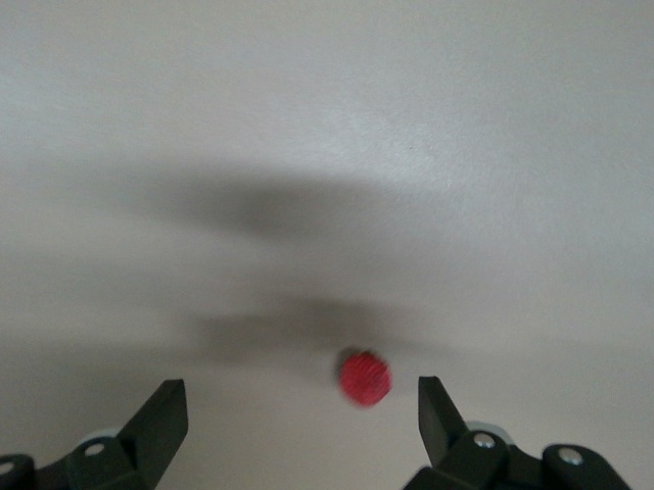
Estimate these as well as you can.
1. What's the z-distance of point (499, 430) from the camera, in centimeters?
About 22.0 cm
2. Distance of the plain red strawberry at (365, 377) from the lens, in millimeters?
About 237 mm
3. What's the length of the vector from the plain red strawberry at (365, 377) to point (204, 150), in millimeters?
About 164 mm
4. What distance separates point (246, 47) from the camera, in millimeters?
About 219 mm
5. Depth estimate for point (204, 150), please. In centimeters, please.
About 22.9 cm
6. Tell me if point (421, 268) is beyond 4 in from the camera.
Yep
